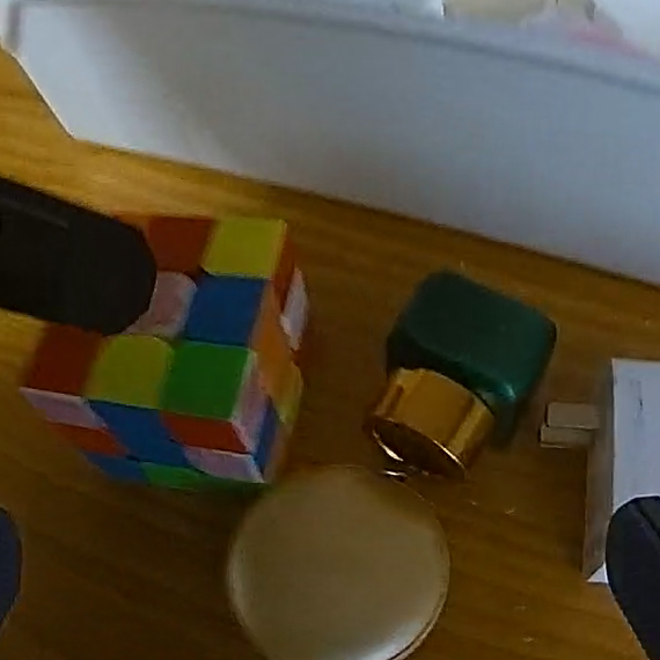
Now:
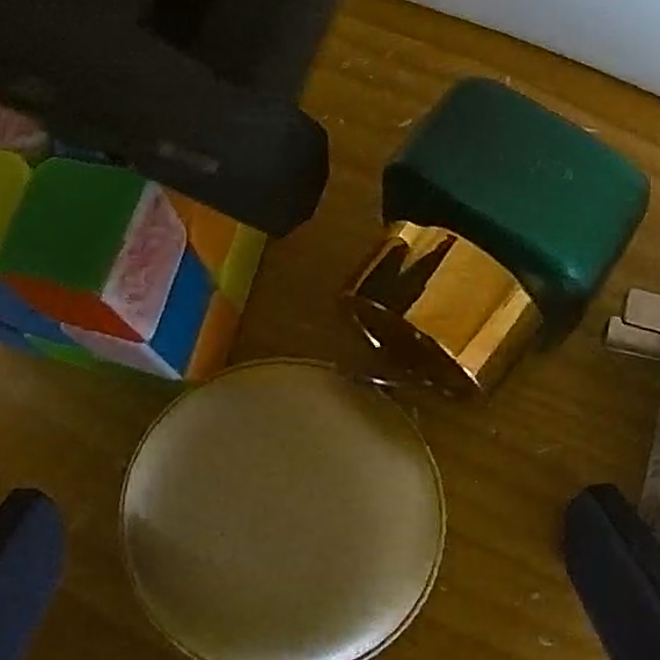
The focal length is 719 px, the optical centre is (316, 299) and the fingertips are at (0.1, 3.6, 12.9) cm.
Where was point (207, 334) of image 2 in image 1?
[276, 451]
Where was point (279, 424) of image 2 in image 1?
[326, 508]
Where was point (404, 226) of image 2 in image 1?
[400, 371]
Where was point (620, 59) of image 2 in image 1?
[547, 242]
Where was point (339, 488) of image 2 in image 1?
[371, 545]
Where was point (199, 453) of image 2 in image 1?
[273, 532]
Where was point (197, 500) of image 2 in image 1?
[273, 563]
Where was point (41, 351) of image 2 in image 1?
[144, 475]
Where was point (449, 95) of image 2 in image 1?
[422, 282]
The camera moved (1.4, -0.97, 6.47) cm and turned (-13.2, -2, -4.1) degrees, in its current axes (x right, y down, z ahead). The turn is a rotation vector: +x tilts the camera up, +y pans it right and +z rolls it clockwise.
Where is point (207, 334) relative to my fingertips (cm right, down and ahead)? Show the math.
Match in image 1: (276, 451)
Lens distortion: small
With the camera's turn undone = (276, 451) rotated by (13.2, 2, 4.1) degrees = (297, 281)
Shift in x = 297 - 207 = 90 px
Pixels from centre = 297 - 316 = -19 px
Depth = (focal length * move right - pixels from centre * move ahead) / shift = (719 * 1.4 - (-19) * 6.47) / 90 = (1006.6 - (-122.93)) / 90 = 1129.53 / 90 = 12.6 cm
Right of the camera = (x - centre x) * depth / focal length = (207 - 316) * 12.6 / 719 = -1.9 cm
Down from the camera = (y - centre y) * depth / focal length = (334 - 299) * 12.6 / 719 = 0.6 cm
Offset = (right, down, depth) - fingertips = (-1.9, 0.6, 12.6) - (0.1, 3.6, 12.9) = (-2.0, -3.0, -0.3) cm
Between the fingers? no
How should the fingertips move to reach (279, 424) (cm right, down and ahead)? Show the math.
Match in image 1: (326, 508)
Lens distortion: too large to triangulate
Estimated depth ≈ 11.8 cm
Right of the camera = (x - centre x) * depth / focal length = (279 - 316) * 11.8 / 719 = -0.6 cm
Down from the camera = (y - centre y) * depth / focal length = (424 - 299) * 11.8 / 719 = 2.1 cm
Offset = (right, down, depth) - fingertips = (-0.6, 2.1, 11.8) - (0.1, 3.6, 12.9) = (-0.7, -1.5, -1.1) cm
Between the fingers? no
